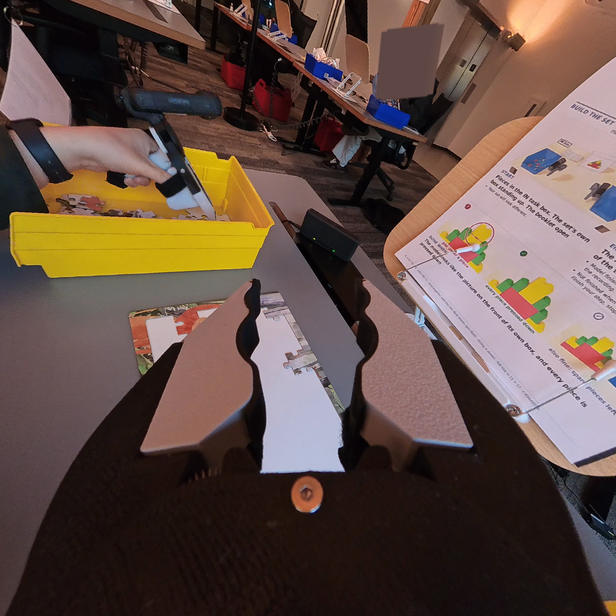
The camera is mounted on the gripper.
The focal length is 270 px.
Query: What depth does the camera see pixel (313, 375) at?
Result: 38.3 centimeters.
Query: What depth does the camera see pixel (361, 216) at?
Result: 251.3 centimeters.
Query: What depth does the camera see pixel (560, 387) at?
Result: 25.8 centimeters.
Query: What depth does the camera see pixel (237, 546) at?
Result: 4.5 centimeters.
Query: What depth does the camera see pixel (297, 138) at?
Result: 310.7 centimeters.
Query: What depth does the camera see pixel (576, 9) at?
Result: 463.0 centimeters.
